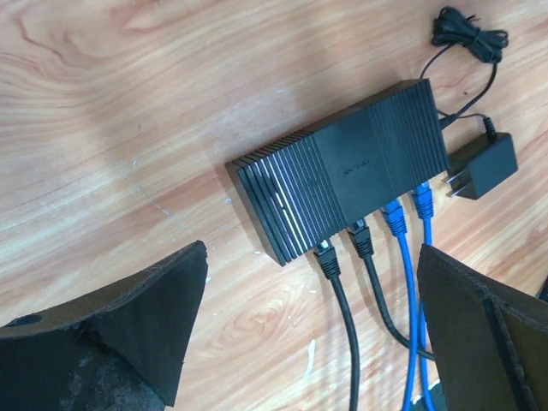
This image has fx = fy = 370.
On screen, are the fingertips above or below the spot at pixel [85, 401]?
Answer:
Above.
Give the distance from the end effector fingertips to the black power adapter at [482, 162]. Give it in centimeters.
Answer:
20cm.
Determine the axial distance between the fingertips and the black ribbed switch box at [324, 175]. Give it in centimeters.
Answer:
7cm.
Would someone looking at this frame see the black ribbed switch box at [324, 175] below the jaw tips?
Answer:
No.
